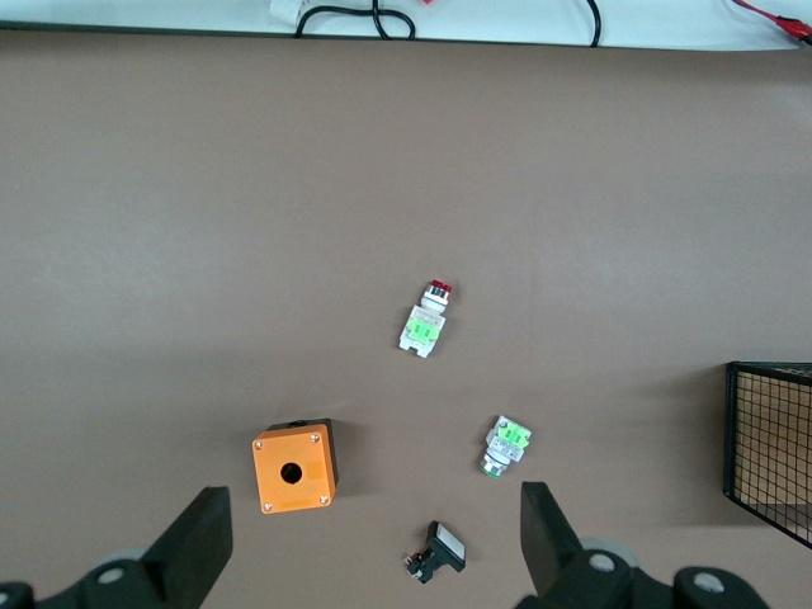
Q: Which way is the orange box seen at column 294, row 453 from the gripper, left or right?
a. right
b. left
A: b. left
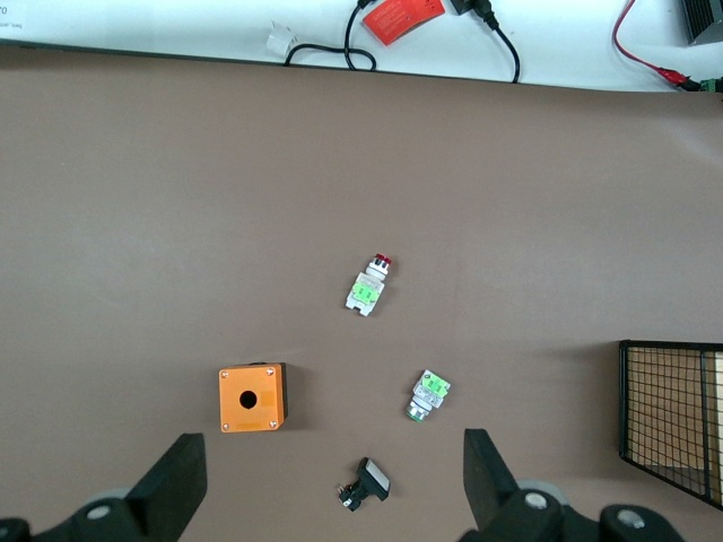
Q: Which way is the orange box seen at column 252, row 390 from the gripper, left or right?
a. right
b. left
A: b. left
